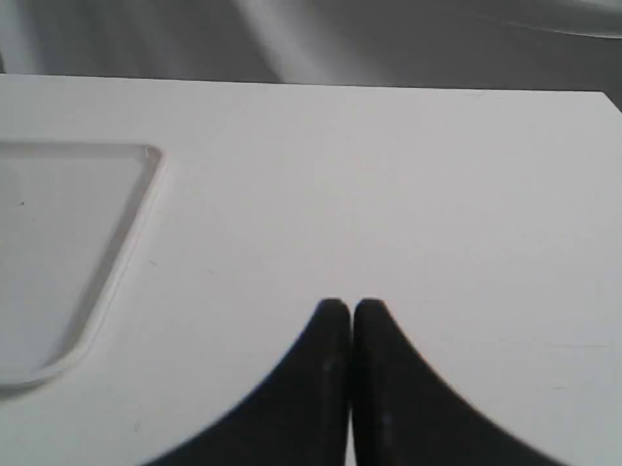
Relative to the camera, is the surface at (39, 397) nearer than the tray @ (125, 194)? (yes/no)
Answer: yes
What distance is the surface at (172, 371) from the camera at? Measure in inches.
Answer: 13.1in
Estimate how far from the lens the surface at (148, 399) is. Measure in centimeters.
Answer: 31.7cm
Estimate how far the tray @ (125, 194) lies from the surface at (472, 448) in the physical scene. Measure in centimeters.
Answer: 44.5cm
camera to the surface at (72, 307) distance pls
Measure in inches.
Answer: 14.6in
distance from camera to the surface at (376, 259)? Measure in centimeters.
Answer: 42.3cm
